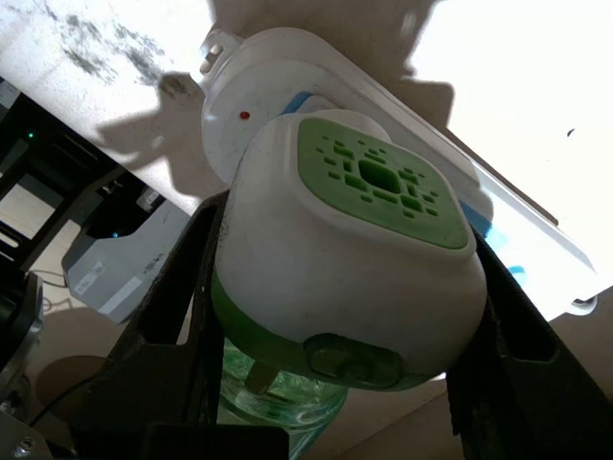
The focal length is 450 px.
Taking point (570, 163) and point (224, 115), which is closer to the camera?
point (224, 115)

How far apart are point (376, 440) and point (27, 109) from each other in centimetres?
146.7

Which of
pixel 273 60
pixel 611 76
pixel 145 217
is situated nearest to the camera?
pixel 273 60

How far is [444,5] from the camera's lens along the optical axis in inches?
6.73

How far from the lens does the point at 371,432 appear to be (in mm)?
1588

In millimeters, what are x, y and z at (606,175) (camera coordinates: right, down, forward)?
(137, -25, 208)

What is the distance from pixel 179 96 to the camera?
0.187 metres

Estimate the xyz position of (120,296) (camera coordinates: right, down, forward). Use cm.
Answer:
(-36.4, 13.0, 86.6)

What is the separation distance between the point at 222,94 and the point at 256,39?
0.95 inches

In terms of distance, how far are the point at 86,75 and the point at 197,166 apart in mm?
58

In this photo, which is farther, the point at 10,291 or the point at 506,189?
the point at 10,291

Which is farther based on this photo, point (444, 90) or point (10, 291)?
point (10, 291)

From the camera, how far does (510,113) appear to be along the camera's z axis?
193mm

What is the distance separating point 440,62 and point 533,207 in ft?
0.281

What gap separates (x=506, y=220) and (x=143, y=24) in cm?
17.3

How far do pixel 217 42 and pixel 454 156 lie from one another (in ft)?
0.337

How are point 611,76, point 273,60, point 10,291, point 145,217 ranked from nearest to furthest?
point 273,60 < point 611,76 < point 10,291 < point 145,217

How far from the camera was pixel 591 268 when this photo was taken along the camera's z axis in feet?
0.729

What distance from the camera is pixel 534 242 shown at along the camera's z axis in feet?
0.689

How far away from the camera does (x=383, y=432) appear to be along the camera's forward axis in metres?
1.589

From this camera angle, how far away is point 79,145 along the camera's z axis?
732mm

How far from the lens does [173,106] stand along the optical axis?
0.190 m

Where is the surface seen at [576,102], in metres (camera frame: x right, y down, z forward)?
(0.113, -0.054, 0.191)
